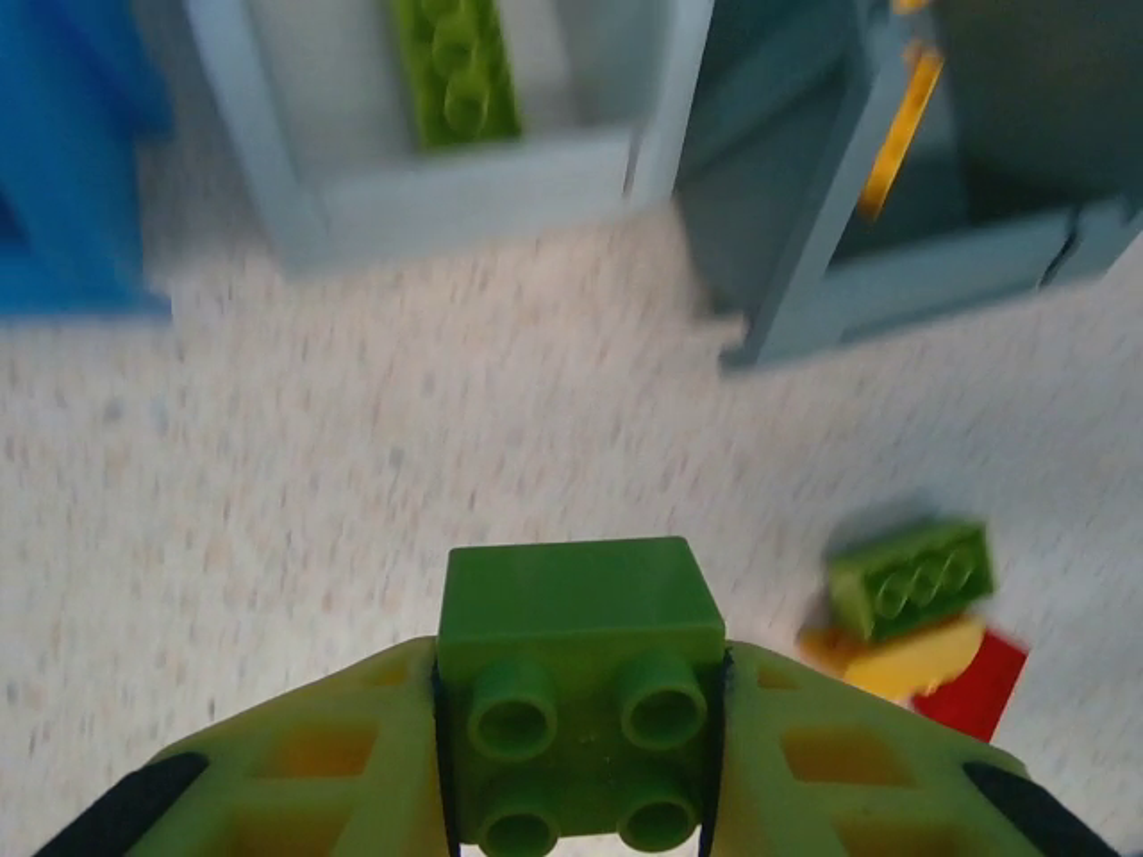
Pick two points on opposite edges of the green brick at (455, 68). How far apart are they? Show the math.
Real span ≈ 3.1 cm
Opposite edges: (407, 78), (507, 58)
Span in pixels = √((507 − 407)² + (78 − 58)²) = 102 px
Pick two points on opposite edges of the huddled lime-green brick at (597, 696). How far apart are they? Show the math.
Real span ≈ 3.0 cm
Opposite edges: (447, 704), (718, 691)
Span in pixels = √((718 − 447)² + (704 − 691)²) = 271 px
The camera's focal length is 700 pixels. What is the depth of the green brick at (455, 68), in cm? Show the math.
Depth = focal length × real span ÷ span in pixels = 700 × 3.1 ÷ 102 = 21.3 cm
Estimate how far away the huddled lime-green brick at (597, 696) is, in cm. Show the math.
Depth = focal length × real span ÷ span in pixels = 700 × 3.0 ÷ 271 = 7.7 cm
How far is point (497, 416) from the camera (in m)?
0.240
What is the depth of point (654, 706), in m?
0.079
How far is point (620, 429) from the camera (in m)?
0.253
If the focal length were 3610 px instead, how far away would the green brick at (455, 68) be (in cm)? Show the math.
Depth = focal length × real span ÷ span in pixels = 3610 × 3.1 ÷ 102 = 109.7 cm
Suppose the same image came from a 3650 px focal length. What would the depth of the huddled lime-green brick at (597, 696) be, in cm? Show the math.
Depth = focal length × real span ÷ span in pixels = 3650 × 3.0 ÷ 271 = 40.4 cm
